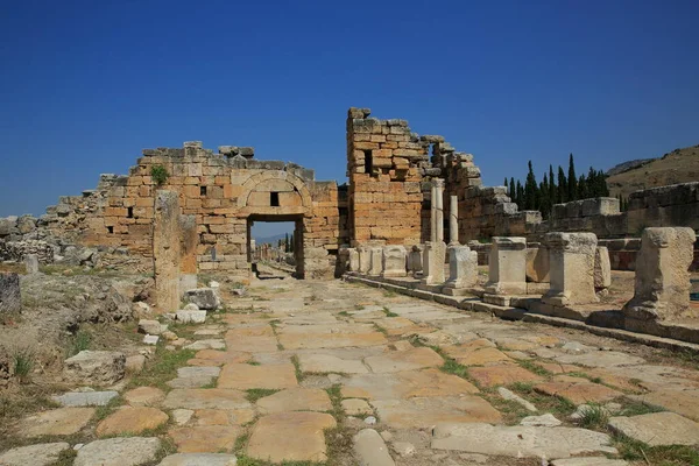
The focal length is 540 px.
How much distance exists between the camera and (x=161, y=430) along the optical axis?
3320mm

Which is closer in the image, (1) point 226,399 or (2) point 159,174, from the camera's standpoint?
(1) point 226,399

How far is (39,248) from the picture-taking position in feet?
45.5

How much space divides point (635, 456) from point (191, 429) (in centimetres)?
254

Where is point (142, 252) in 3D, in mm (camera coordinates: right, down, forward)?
(-6549, 609, 17125)

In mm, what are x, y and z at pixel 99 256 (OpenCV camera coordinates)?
(-7113, 680, 15391)

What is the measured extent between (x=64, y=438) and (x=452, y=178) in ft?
54.8

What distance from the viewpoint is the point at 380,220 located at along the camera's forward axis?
17.9 m

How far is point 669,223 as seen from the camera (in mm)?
10938

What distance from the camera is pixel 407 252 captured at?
545 inches

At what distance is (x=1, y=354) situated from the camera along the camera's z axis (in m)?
3.73

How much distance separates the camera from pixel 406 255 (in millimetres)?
13727

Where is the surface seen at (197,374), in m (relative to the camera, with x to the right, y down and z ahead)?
(-1.35, 1.26, 4.80)

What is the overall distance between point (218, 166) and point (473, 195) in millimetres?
8223

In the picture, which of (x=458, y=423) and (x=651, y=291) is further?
(x=651, y=291)

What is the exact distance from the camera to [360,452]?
304 cm

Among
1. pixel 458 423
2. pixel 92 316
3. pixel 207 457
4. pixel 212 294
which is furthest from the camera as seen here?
pixel 212 294

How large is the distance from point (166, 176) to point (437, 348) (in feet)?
44.6

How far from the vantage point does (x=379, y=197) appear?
17875 mm

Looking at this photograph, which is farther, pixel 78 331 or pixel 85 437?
pixel 78 331

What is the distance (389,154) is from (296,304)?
355 inches

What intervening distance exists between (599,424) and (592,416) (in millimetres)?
59

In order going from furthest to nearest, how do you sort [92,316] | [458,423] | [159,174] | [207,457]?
1. [159,174]
2. [92,316]
3. [458,423]
4. [207,457]
